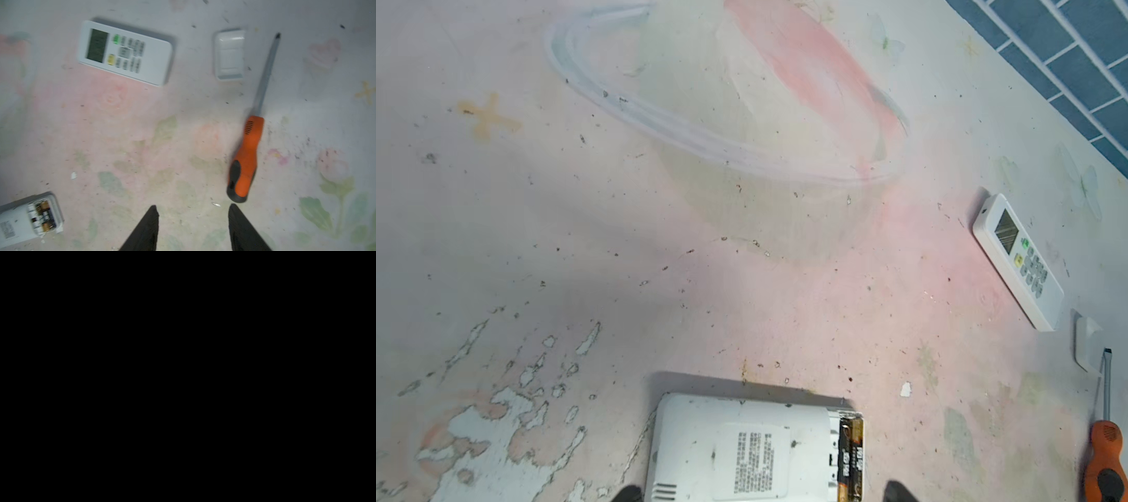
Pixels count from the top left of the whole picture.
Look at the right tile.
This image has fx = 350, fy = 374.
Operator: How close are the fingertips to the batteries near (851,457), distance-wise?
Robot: 13.3 cm
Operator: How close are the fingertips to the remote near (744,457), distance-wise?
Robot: 8.3 cm
